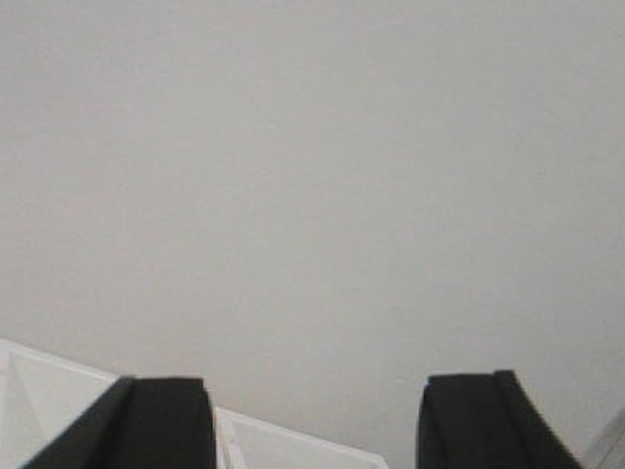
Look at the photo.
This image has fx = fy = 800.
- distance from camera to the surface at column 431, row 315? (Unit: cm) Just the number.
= 67.3
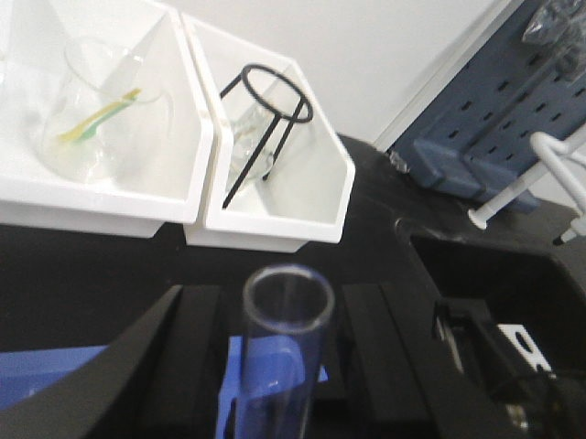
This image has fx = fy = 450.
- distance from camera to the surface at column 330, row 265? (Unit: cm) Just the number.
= 50.9
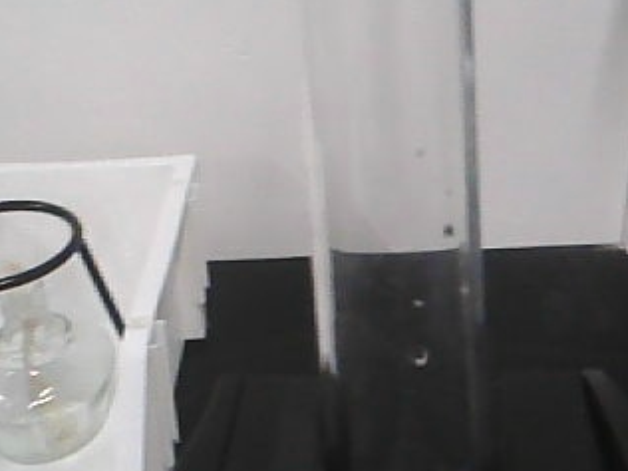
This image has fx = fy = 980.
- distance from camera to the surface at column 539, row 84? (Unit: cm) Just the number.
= 63.3
